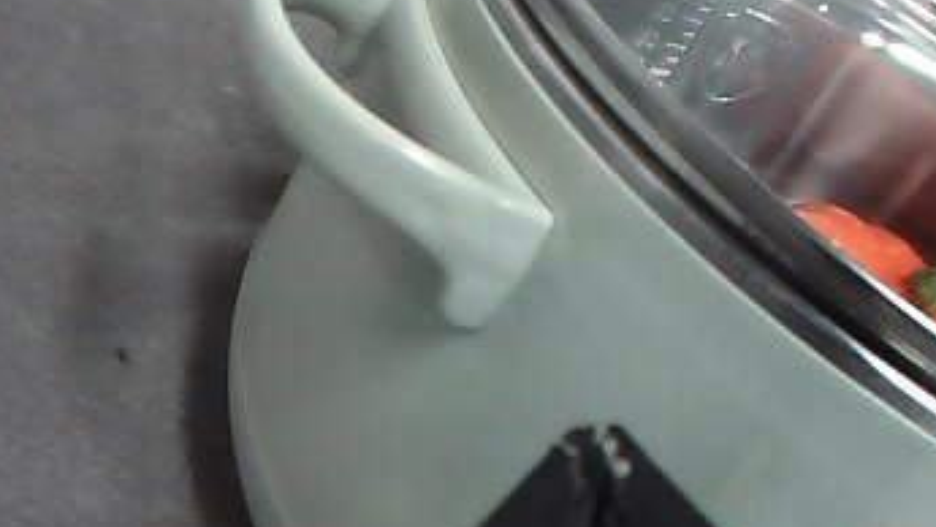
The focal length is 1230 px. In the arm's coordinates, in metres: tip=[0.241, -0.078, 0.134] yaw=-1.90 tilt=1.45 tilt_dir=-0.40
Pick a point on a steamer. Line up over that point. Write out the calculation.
Steamer: at (630, 340)
Spot straight below the gripper: below the image
Gap right in the image: about 0.012 m
Gap up in the image: about 0.048 m
Image right, in the arm's axes = (cos(yaw), sin(yaw)) = (cos(-1.90), sin(-1.90)) = (-0.323, -0.946)
Image up, in the arm's axes = (-sin(yaw), cos(yaw)) = (0.946, -0.323)
Move = gap right * image right + gap up * image up = 0.012 * (-0.323, -0.946) + 0.048 * (0.946, -0.323) = (0.042, -0.027) m
New position = tip + move = (0.241, -0.078) + (0.042, -0.027) = (0.283, -0.105) m
Distance to move = sqrt(0.042^2 + (-0.027)^2) = 0.050 m
Lined up before the move (within 0.02 m)? 0.050 >= 0.02, so no
